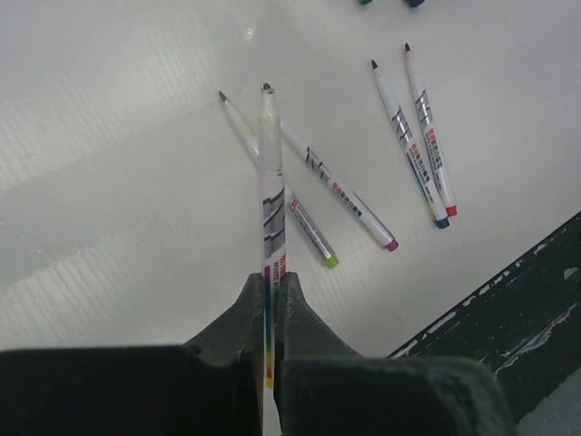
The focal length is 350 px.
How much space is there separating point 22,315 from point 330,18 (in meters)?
0.268

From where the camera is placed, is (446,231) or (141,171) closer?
(141,171)

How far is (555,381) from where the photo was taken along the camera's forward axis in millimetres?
302

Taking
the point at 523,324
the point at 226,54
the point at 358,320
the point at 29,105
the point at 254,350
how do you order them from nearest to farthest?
the point at 254,350
the point at 29,105
the point at 226,54
the point at 358,320
the point at 523,324

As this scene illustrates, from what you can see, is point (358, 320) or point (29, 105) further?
point (358, 320)

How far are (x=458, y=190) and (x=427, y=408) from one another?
0.910 ft

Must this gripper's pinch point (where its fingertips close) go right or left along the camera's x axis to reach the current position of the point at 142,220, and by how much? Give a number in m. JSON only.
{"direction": "left", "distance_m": 0.082}

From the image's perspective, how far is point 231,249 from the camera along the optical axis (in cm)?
22.5

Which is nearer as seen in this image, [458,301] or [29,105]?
[29,105]

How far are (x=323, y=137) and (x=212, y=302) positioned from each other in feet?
0.434

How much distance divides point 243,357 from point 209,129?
181mm

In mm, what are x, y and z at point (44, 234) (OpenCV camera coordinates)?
(-140, 8, 194)

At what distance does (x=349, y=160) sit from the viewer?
251 mm

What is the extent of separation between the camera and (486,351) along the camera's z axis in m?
0.282

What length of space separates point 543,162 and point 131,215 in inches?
13.16

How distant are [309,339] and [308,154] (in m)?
0.169

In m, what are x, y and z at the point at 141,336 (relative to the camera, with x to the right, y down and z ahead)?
(-0.091, 0.068, 0.208)

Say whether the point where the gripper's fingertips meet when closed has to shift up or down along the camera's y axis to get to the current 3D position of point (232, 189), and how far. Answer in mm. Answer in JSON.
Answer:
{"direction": "up", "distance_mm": 45}

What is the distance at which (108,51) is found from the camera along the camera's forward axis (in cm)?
20.6

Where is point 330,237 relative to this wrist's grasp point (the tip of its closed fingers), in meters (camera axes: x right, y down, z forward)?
(0.033, -0.013, 0.097)

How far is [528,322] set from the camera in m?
0.296

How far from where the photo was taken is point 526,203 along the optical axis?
0.300 metres

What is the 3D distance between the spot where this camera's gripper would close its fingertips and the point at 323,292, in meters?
0.102

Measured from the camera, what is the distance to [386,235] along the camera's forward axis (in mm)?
249

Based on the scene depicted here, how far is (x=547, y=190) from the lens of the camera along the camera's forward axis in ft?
1.012

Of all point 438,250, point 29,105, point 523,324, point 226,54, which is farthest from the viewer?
point 523,324

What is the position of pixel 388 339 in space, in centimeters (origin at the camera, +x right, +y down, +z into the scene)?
(6.8, 8.6, 25.8)
